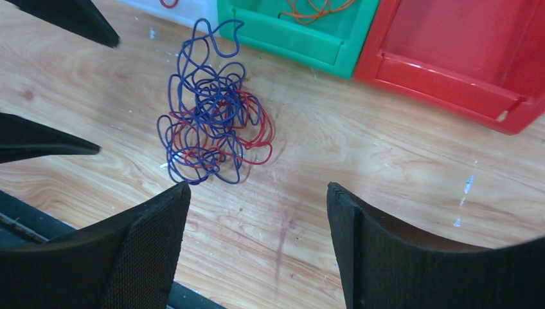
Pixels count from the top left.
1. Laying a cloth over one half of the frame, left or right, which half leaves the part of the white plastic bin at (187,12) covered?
left
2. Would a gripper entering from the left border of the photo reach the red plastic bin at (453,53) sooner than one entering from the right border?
no
